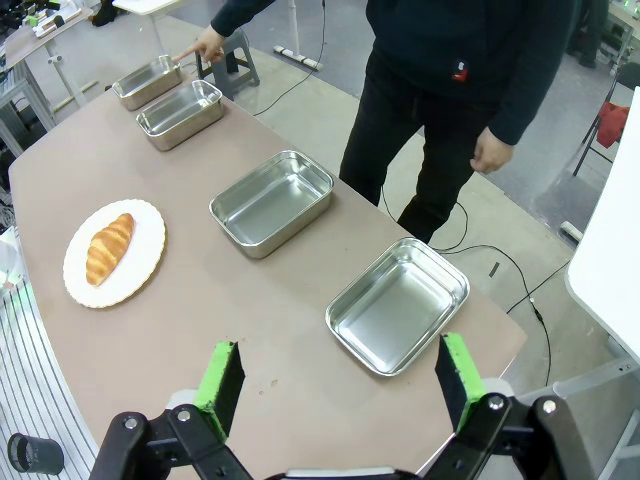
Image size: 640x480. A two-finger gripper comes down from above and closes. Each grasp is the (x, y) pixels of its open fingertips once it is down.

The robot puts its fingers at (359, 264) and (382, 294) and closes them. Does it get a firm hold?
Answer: Yes

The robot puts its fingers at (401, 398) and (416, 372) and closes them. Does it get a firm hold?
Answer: No

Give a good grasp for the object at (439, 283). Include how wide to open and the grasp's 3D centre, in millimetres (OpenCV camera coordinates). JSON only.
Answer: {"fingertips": [[359, 264], [388, 286]], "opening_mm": 54, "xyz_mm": [77, 41, 520]}

